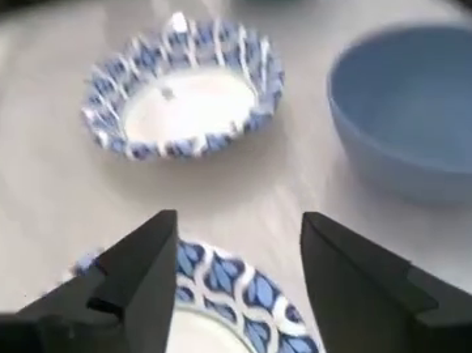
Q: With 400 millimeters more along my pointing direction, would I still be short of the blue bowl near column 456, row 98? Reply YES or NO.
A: NO
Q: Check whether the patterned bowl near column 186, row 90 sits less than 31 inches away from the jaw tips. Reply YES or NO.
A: YES
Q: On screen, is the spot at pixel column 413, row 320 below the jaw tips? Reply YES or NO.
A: YES
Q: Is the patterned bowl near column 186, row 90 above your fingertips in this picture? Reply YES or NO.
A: YES
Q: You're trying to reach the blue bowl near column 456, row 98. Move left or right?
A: right
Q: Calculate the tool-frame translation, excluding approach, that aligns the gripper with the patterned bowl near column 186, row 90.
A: 24 millimeters to the left; 35 millimeters down
